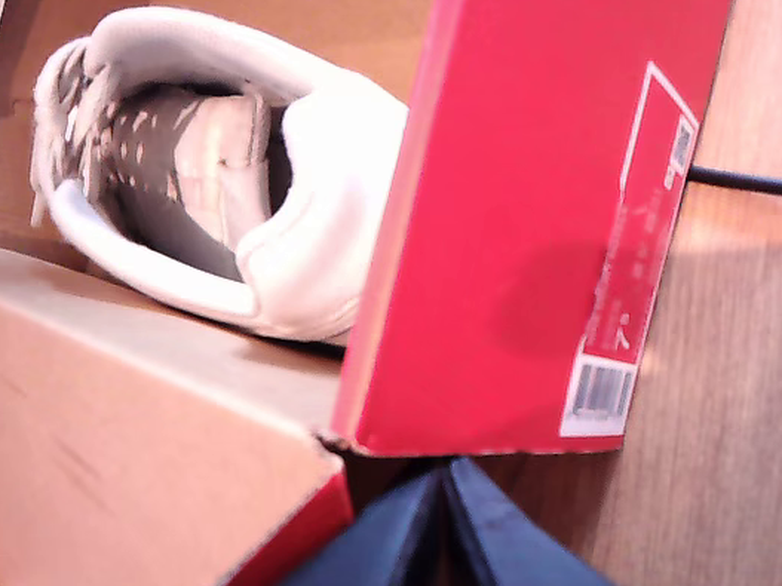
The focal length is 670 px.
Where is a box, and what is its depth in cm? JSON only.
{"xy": [190, 466], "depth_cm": 12.8}
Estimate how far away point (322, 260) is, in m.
0.144
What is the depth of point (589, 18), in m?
0.126
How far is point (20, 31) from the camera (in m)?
0.332
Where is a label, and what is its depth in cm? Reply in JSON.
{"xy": [659, 153], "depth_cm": 16.4}
